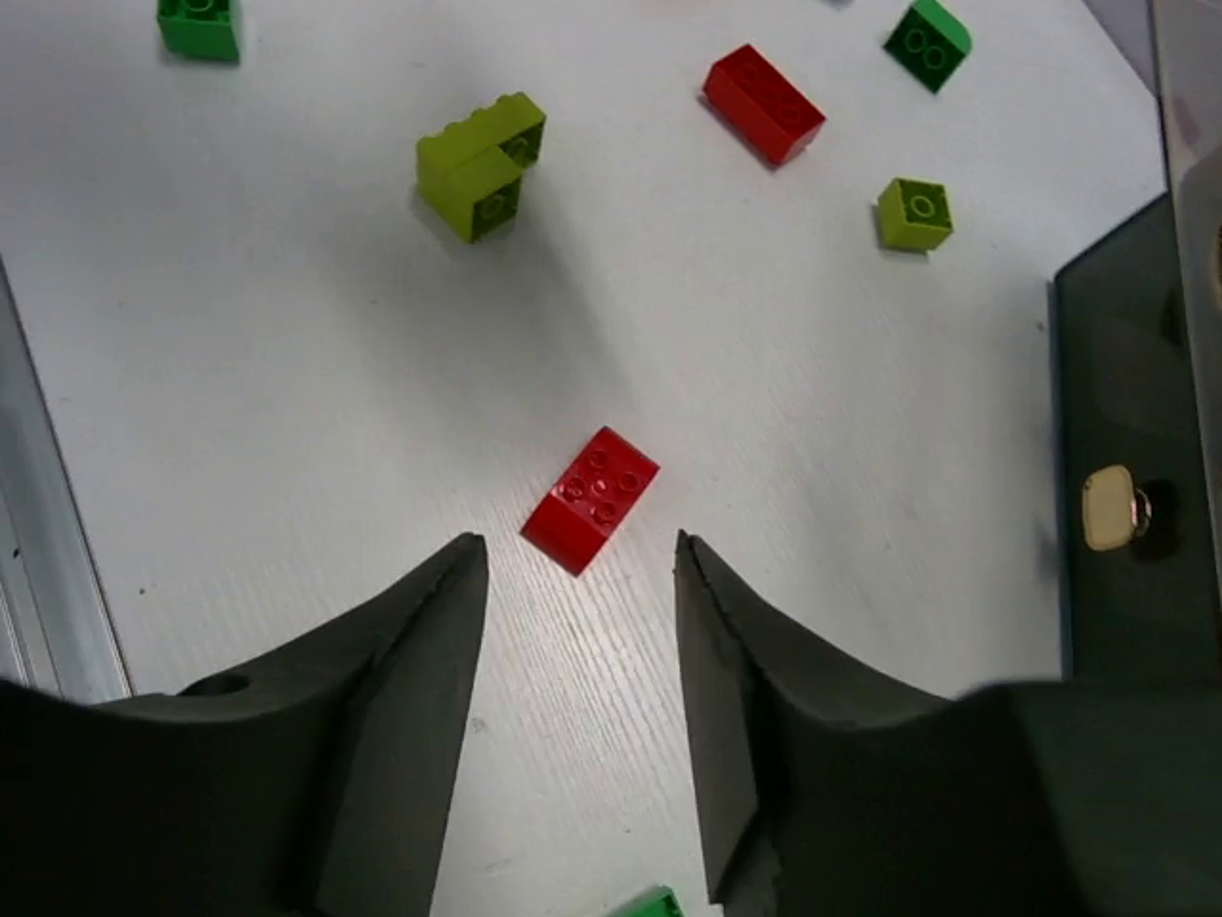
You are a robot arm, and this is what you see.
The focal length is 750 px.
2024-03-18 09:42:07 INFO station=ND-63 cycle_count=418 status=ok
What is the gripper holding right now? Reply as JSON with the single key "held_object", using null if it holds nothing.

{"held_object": null}

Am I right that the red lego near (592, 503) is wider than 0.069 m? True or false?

False

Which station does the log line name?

The log line names station ND-63.

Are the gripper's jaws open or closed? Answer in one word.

Open

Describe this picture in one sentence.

Dark gripper fingers reach over a pale surface scattered with red, green and yellow-green toy bricks, with a dark box-like object at the right edge.

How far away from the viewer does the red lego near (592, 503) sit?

0.310 m

